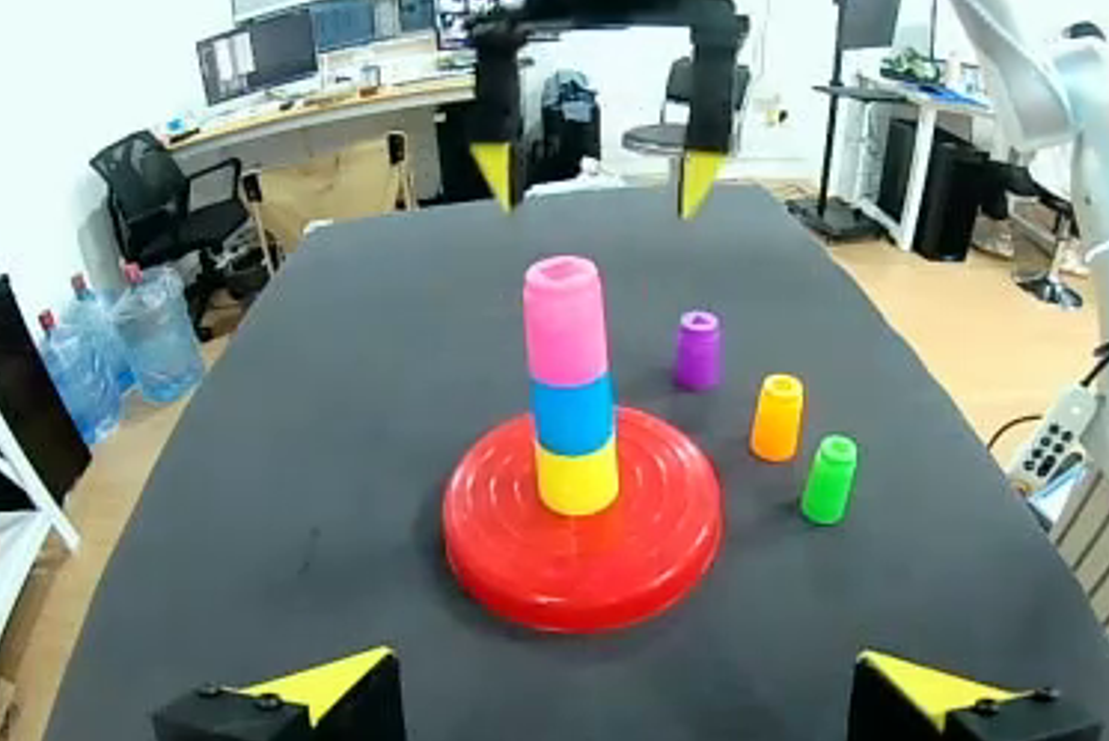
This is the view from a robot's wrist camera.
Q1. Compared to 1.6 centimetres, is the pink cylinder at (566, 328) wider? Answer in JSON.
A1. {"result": true}

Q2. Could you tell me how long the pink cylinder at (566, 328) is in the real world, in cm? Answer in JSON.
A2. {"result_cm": 6.2}

